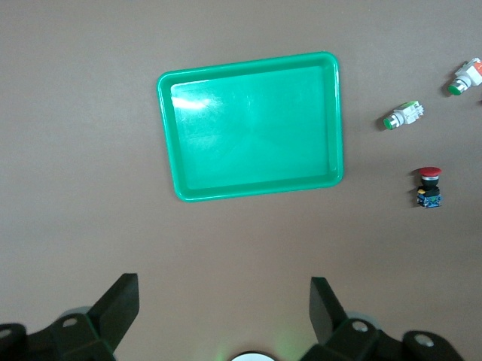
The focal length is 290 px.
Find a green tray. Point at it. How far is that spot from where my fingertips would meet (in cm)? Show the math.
Where the fingertips would meet: pixel (225, 293), depth ~ 16.4 cm
Green tray: pixel (248, 65), depth ~ 53.1 cm
Ahead = object depth - fingertip depth = 53.1 - 16.4 = 36.7 cm
Right of the fingertips ~ 2.0 cm
Down from the fingertips ~ -27.8 cm
Distance = sqrt(ahead**2 + right**2 + down**2) = sqrt(36.7**2 + 2.0**2 + (-27.8)**2) = 46.1 cm
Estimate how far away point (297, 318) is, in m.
0.68
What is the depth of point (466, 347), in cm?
69.7
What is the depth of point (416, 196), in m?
0.61
